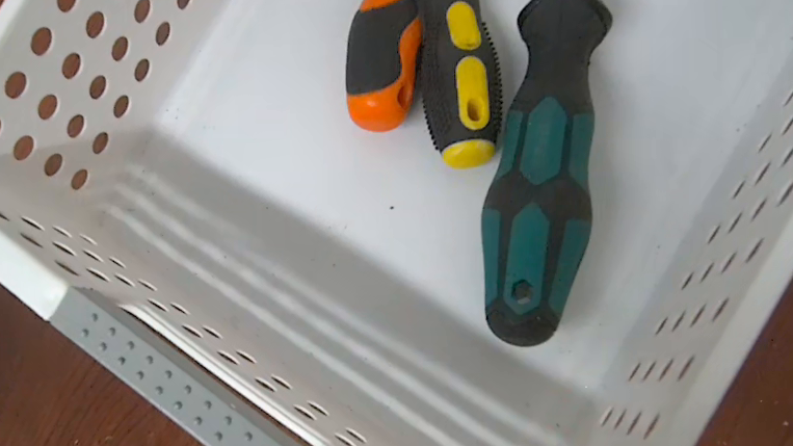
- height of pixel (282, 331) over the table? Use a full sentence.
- Relative to the table, the height of pixel (282, 331) is 0.0 cm.
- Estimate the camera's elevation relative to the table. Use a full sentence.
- The camera is 24.6 cm above the table.
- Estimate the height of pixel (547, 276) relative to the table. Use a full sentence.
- Relative to the table, the height of pixel (547, 276) is 3.5 cm.
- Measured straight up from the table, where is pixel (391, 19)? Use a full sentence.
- Pixel (391, 19) is 2.6 cm above the table.
